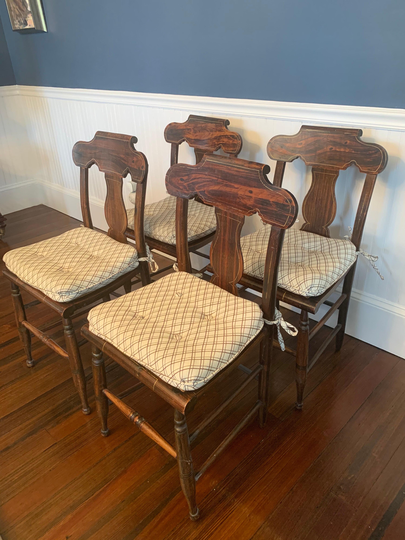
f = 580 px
<question>How far from the camera would you say the white fabric tie bow at <366, 255> is?</question>
<answer>1.79 metres</answer>
<question>So how far away from us is the plaid seat cushion at <179, 328> in this picture?</question>
<answer>1.44 metres</answer>
<question>Estimate depth: the wooden dining chair at <197, 311>.</question>
<answer>1.51 metres</answer>
<question>Report the depth value at the spot at pixel <391, 7>.</question>
<answer>1.58 metres</answer>
<question>Range to the spot at pixel <32, 411>?</question>
<answer>1.81 metres</answer>
<question>Which is closest to the camera between the spot at pixel <216, 346> and the spot at pixel <253, 434>?</question>
<answer>the spot at pixel <216, 346></answer>
<question>how far away is the plaid seat cushion at <179, 328> from the wooden dining chair at <197, 311></question>
<answer>0.09 metres</answer>
